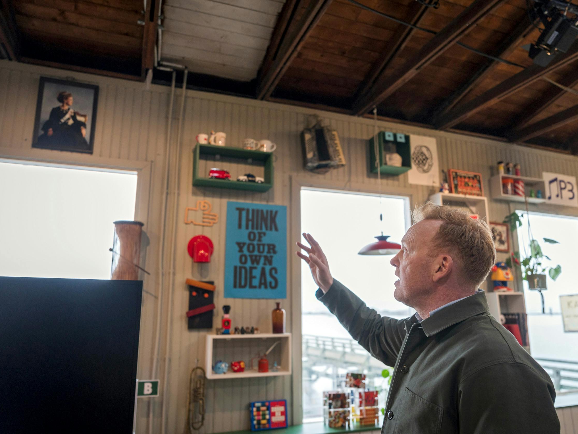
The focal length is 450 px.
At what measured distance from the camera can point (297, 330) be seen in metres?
3.59

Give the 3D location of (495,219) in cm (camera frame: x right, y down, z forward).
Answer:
(211, 2, 454)

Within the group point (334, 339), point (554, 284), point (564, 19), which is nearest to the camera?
point (564, 19)

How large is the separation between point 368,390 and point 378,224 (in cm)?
146

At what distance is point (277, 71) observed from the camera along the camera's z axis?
337 cm

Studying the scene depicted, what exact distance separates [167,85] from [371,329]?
265cm

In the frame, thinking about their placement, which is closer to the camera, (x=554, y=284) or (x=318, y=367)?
(x=318, y=367)

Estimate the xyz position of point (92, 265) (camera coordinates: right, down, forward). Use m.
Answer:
(-1.43, 0.35, 3.28)

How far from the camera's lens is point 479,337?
4.06 ft

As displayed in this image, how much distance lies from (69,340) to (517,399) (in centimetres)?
102

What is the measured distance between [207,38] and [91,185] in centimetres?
141

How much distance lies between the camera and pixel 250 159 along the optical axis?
12.3ft

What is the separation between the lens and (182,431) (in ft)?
10.3

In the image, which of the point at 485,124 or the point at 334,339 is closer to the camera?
the point at 334,339

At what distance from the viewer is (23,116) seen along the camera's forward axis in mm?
3258

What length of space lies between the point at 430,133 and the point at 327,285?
2890mm

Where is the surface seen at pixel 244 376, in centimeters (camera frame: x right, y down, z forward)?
(-32, 114, 319)

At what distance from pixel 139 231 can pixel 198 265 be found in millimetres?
526

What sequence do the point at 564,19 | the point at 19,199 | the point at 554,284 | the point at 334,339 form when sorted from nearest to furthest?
the point at 564,19
the point at 19,199
the point at 334,339
the point at 554,284

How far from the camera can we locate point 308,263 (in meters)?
2.15

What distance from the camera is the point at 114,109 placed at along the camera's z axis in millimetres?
3469

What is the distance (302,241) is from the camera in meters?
3.87

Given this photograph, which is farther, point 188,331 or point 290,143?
point 290,143
